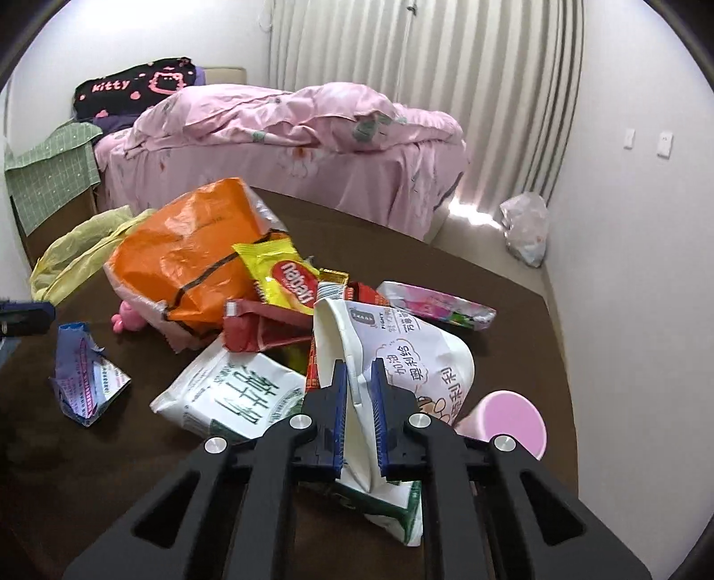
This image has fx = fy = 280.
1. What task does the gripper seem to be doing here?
It seems to be picking up litter, such as wrappers and a paper cup, from the table.
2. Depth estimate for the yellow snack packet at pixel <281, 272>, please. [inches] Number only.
8.0
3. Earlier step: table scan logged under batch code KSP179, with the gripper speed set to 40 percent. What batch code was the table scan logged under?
KSP179
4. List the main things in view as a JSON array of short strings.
["black gripper with blue-lined fingers", "dark table", "crushed white paper cup", "orange bag", "yellow packet", "red wrapper", "white and green packet", "blue wrapper", "pink cup-like object", "bed with pink bedding", "black pillow with pink print", "curtains", "white plastic bag"]
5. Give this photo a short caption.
Gripper over a cluttered bedroom table
